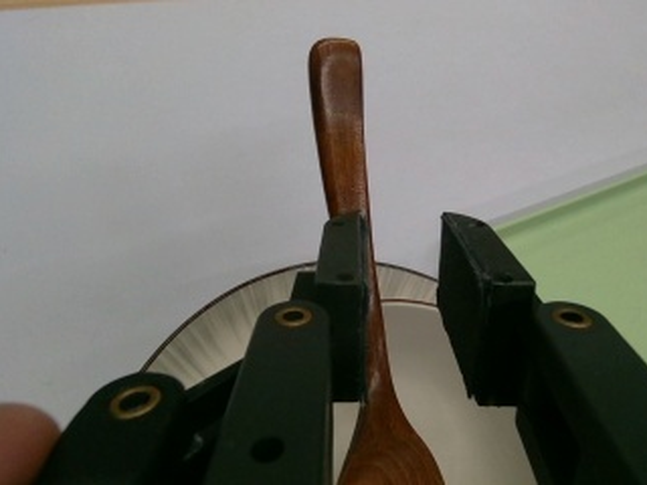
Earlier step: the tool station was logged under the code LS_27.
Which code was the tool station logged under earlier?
The tool station was logged under the code LS_27.
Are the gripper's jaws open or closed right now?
Open
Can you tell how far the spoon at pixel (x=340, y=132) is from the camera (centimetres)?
11.3 cm
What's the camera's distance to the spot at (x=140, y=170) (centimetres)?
23.5 cm
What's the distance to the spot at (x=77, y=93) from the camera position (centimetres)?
25.1 cm
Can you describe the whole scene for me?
A brown wooden spoon lies in a round white dish with a striped rim, on a pale surface. The two black jaws of a gripper are in front of it, with a flat light green item on the right. A fingertip is just visible at the lower left edge.
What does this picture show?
A black two-jawed gripper is reaching toward a brown wooden spoon that rests in a white dish with a dark rim.
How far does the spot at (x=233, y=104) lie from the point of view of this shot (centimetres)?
26.7 cm
